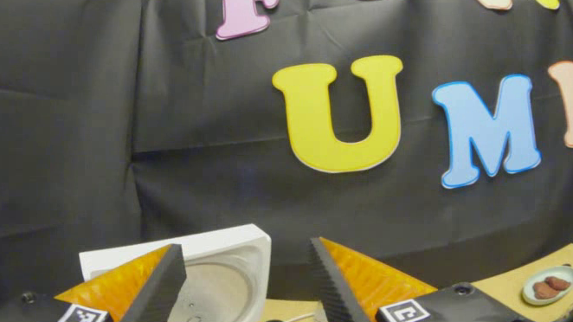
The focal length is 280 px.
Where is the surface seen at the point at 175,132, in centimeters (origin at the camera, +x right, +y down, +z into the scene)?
(-35.8, -10.1, 83.6)

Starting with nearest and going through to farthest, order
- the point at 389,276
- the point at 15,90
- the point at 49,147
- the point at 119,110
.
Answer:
the point at 389,276
the point at 15,90
the point at 49,147
the point at 119,110

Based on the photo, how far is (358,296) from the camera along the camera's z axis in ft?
0.322

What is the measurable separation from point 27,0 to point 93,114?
18.94 inches

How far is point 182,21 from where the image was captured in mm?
877

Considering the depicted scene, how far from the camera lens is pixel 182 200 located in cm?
82.7

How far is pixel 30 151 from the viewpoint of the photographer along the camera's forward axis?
475 millimetres

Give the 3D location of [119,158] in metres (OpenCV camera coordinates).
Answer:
(-0.564, 0.007, 0.817)

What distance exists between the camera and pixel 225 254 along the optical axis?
33.4 centimetres

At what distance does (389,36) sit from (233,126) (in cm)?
56.0

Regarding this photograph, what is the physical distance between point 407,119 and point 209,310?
0.671 meters

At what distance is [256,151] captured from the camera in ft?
2.563

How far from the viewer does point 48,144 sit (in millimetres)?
538

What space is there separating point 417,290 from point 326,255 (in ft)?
0.178

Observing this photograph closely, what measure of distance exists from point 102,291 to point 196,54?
36.42 inches

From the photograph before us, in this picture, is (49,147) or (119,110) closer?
(49,147)

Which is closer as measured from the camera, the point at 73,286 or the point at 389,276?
the point at 389,276

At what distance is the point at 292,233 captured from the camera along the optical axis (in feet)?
2.509

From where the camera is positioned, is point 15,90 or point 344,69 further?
point 344,69

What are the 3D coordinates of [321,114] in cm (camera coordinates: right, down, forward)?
(9.7, -13.9, 73.3)

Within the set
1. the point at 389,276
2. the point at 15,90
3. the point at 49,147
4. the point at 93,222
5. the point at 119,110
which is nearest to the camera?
the point at 389,276

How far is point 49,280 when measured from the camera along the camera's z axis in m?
0.469

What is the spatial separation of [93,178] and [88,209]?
0.110 metres
